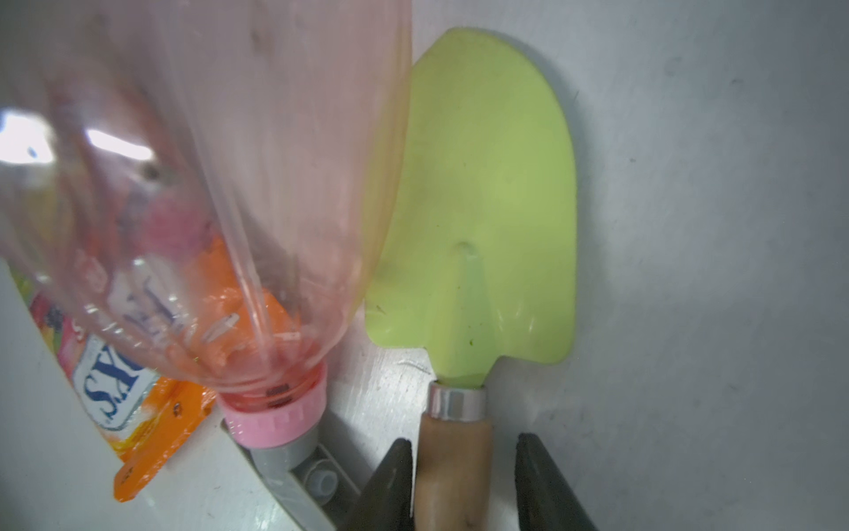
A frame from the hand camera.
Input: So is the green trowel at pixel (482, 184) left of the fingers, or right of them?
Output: It's right for the green trowel at pixel (482, 184).
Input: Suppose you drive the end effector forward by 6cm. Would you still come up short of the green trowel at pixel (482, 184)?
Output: No
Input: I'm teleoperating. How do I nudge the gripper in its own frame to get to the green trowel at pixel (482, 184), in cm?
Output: Go 1.2cm right, 7.0cm up and 3.1cm forward.
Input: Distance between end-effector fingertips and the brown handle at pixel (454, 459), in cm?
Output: Roughly 1.0cm.
